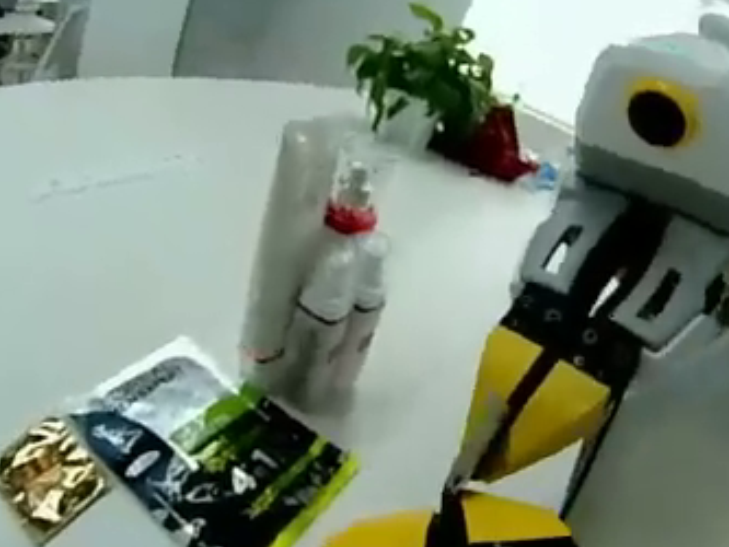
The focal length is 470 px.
### What's the distance to the white tube located at <285, 243> from the camera position (m)? No need to be exact.
Measured from the camera, the white tube located at <285, 243> is 0.25m away.

### Which is closest to the camera between point <371, 237> and point <587, 184>?
Comparing point <371, 237> and point <587, 184>, the smaller distance from the camera belongs to point <587, 184>.

### Depth of point <530, 132> from the viewer (m)? No need to be exact.
The z-distance from the camera to point <530, 132> is 2.31m.

### Checking: how far is point <58, 316> from my camera right now (m)? No need to be exact.
Point <58, 316> lies at roughly 0.30m from the camera.

### What's the distance between point <465, 320> and point <587, 184> (m)? No need to be exact.
Measured point to point, point <465, 320> and point <587, 184> are 0.31m apart.

### What's the camera depth reading for point <576, 222> (m)? No need to be exact.
Seen from the camera, point <576, 222> lies at a depth of 0.17m.

